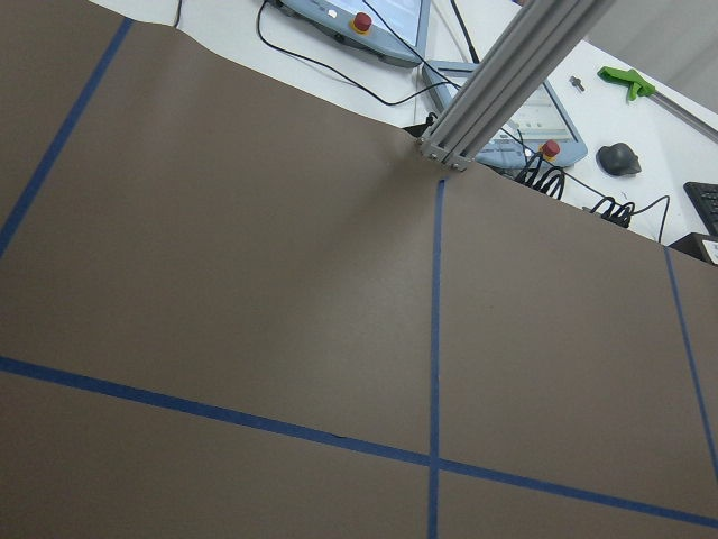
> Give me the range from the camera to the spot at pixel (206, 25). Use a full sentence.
The z-distance from the camera to the spot at pixel (206, 25) is 76.7 centimeters.
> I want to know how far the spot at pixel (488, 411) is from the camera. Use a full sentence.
Relative to the camera, the spot at pixel (488, 411) sits at a depth of 53.3 centimeters.
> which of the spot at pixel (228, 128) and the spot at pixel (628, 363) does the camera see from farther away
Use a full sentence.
Measured from the camera, the farther of the spot at pixel (228, 128) and the spot at pixel (628, 363) is the spot at pixel (628, 363).
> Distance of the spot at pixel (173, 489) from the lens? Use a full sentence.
Relative to the camera, the spot at pixel (173, 489) sits at a depth of 38.7 centimeters.
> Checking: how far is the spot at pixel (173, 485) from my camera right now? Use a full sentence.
By my estimate, the spot at pixel (173, 485) is 38.8 centimeters from the camera.
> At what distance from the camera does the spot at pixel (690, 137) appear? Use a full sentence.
The camera sees the spot at pixel (690, 137) at a depth of 125.6 centimeters.
